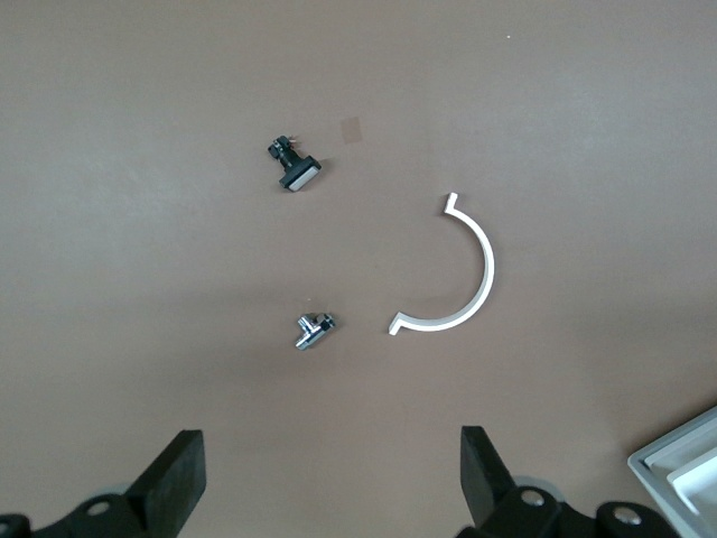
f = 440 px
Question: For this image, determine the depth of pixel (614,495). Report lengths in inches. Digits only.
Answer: 23.2

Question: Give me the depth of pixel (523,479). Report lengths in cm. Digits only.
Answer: 59.2

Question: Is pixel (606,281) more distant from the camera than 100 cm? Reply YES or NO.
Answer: NO

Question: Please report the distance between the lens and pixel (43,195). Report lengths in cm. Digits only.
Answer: 59.0

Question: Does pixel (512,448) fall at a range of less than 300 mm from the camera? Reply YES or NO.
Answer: NO

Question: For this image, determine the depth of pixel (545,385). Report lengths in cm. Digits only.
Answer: 57.2

